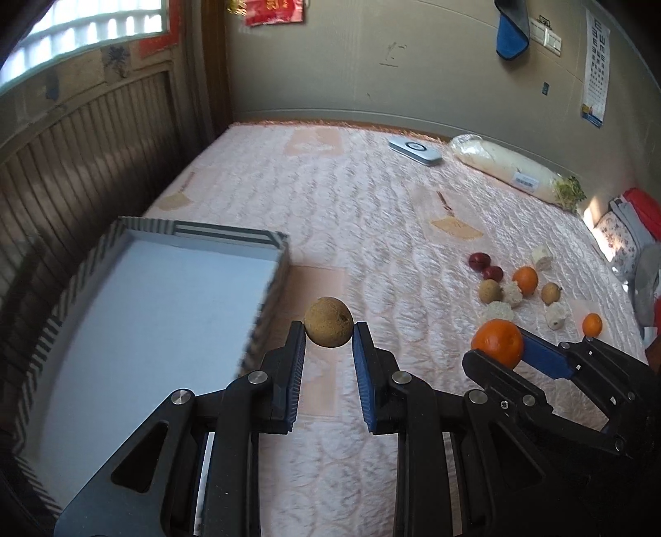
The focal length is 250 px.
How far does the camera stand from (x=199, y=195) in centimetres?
31.8

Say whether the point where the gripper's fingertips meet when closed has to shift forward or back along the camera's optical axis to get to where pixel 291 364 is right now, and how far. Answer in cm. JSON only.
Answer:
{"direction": "back", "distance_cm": 4.1}

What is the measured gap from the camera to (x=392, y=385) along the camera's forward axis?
77 millimetres

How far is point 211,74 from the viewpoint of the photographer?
48.3cm

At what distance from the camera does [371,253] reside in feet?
0.831

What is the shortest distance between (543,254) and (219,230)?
37.9 centimetres

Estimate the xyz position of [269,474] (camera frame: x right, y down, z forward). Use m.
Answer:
(-0.037, 0.132, 0.123)

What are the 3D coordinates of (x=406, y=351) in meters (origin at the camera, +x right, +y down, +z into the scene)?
(0.063, 0.064, 0.187)

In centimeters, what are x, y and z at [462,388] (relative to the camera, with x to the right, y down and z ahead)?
(10.7, 9.3, 16.4)

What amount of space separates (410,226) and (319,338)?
0.217m

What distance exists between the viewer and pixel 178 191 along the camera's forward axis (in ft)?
1.074

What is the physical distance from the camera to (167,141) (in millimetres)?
445

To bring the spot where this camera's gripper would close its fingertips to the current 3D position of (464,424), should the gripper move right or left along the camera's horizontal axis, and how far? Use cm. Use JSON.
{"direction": "right", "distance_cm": 4.3}

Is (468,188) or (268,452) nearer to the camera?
(268,452)

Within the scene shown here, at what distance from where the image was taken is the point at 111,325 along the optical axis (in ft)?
0.585

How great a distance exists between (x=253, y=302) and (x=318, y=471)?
14.3 cm

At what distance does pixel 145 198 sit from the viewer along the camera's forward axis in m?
0.416

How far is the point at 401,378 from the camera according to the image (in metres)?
0.079

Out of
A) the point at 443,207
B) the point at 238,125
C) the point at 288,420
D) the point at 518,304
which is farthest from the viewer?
the point at 238,125

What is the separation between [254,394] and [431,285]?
0.663 feet

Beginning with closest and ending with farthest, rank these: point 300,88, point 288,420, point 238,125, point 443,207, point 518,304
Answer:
1. point 288,420
2. point 518,304
3. point 443,207
4. point 238,125
5. point 300,88

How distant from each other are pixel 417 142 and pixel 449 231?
0.837ft

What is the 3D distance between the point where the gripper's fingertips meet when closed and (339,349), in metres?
0.062

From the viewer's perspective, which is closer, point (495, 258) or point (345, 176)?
point (495, 258)

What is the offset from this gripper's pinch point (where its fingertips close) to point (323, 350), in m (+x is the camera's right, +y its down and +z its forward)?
(-0.002, 0.026, 0.055)

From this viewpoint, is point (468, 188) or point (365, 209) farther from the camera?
point (468, 188)

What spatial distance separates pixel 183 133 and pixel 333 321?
63.8cm
